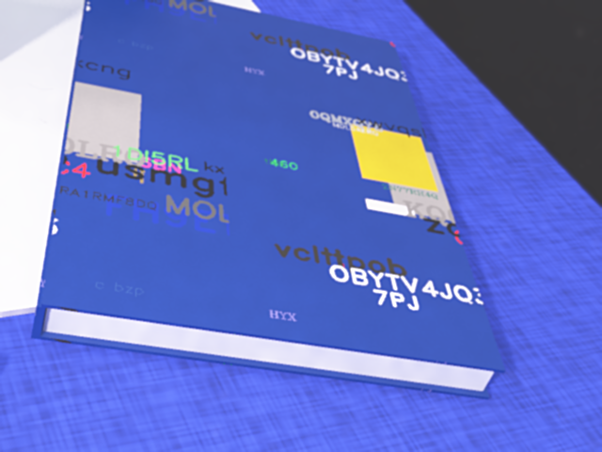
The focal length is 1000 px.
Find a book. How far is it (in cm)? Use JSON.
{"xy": [256, 204], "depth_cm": 28.4}
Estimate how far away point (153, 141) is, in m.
0.293
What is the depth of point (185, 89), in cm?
32.0
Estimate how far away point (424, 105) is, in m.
0.390
